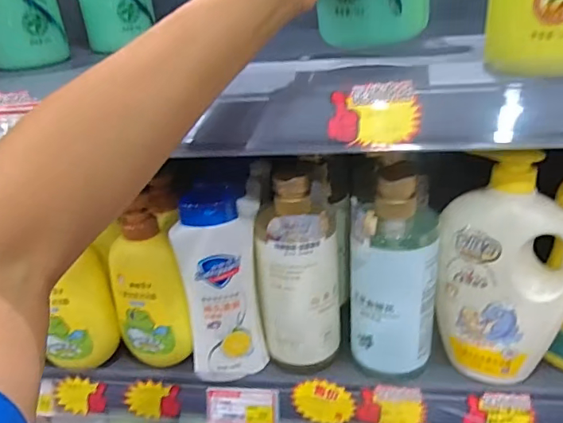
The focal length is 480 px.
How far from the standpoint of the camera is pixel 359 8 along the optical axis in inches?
13.84

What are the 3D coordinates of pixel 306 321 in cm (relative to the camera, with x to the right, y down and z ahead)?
(2.5, 11.0, 47.9)

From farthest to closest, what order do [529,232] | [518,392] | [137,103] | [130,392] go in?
[130,392] > [518,392] > [529,232] > [137,103]

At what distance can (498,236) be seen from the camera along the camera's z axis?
42.4cm

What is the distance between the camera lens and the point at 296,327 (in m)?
0.486

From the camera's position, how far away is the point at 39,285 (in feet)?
0.751

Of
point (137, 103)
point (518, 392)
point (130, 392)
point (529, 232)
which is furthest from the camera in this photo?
point (130, 392)

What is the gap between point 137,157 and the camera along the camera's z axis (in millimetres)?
256

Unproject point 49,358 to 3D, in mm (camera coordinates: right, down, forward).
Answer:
(-254, 161, 527)

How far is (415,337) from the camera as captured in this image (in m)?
0.463

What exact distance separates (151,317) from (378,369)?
0.236 metres

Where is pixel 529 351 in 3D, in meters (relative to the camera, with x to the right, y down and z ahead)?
(0.234, 0.131, 0.452)

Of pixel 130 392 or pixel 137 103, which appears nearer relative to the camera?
pixel 137 103

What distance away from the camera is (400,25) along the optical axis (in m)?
0.361

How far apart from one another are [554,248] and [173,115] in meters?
0.389

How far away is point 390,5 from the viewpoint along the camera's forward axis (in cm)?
34.8

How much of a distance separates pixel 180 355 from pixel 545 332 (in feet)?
1.193

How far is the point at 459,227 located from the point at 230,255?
0.700 ft

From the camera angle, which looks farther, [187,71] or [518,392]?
[518,392]

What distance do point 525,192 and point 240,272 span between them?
0.878 feet

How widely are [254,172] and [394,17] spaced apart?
0.789 feet

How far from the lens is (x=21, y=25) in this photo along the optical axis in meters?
0.529

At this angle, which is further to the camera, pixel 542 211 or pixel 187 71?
pixel 542 211
